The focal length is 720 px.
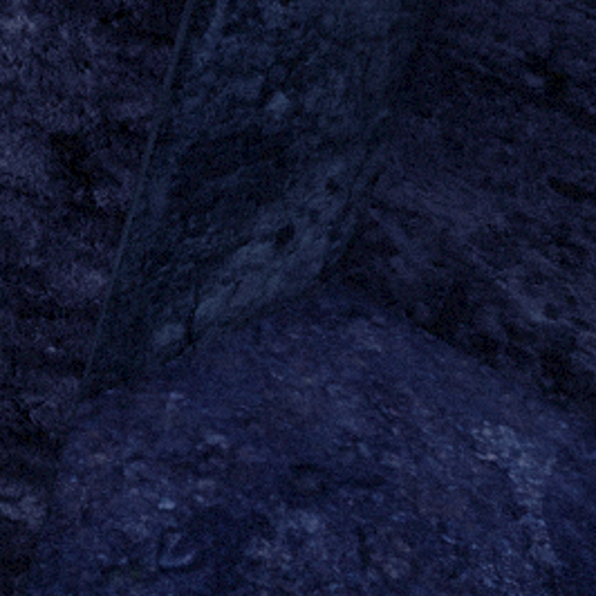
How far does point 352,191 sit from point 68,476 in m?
2.50

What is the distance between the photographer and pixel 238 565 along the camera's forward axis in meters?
2.73

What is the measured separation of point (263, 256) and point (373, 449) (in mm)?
1117

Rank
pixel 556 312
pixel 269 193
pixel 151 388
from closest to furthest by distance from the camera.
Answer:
1. pixel 151 388
2. pixel 269 193
3. pixel 556 312

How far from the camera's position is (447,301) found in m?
4.81

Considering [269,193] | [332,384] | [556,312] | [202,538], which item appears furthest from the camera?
[556,312]

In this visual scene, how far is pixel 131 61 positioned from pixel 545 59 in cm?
354

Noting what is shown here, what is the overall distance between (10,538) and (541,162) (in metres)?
3.58

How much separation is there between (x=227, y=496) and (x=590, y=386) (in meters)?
2.52

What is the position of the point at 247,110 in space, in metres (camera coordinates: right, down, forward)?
(-0.23, -0.84, 3.08)

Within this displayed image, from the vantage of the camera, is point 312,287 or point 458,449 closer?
point 458,449

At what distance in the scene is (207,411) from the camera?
3410 mm

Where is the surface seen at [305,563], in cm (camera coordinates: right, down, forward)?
(2, 93, 285)

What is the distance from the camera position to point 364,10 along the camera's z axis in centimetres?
350

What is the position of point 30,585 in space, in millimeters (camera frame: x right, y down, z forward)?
(-825, 849, 2382)

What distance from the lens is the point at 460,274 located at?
4.71 m

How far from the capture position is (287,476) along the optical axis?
10.6 feet

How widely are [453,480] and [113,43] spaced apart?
115 inches

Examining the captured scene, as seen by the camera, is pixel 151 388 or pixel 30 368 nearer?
pixel 30 368

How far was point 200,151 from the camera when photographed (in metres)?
2.94

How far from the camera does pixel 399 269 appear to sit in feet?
16.1

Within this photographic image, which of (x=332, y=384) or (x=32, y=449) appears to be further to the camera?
(x=332, y=384)

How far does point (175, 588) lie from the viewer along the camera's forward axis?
2.56 m
